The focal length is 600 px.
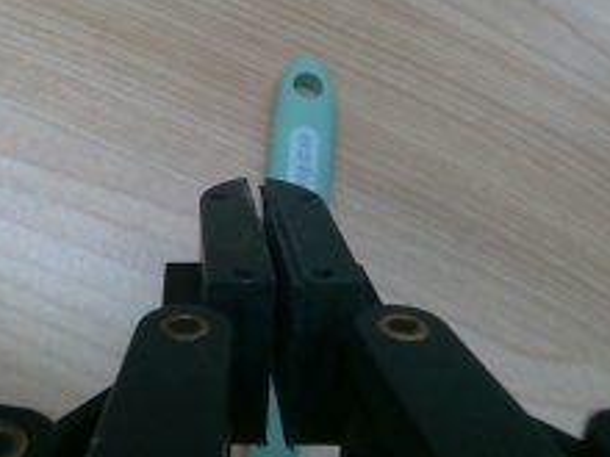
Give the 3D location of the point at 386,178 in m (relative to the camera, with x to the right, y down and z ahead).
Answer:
(0.020, -0.013, 0.156)

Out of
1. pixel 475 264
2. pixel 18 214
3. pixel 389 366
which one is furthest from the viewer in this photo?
pixel 475 264

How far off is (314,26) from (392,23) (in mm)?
22

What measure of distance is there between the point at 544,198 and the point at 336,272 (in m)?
0.101

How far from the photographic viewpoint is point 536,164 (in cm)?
16.6

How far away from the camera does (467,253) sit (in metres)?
0.155

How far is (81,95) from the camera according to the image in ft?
0.472

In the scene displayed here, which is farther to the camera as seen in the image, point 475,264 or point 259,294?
point 475,264

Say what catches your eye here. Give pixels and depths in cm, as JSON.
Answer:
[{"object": "mint-green handle", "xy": [300, 137], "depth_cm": 14.9}]

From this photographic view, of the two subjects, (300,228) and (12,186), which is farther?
(12,186)

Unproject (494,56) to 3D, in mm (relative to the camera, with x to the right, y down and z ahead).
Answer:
(51, -47, 173)

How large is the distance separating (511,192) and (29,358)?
0.123 metres

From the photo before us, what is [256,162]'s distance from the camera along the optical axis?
5.89 inches

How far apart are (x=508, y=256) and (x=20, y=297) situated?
0.116 metres

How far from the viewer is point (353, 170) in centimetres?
15.4

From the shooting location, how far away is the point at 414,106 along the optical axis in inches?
6.42

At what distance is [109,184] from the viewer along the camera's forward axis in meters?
0.139

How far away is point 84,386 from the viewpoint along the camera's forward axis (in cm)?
12.7
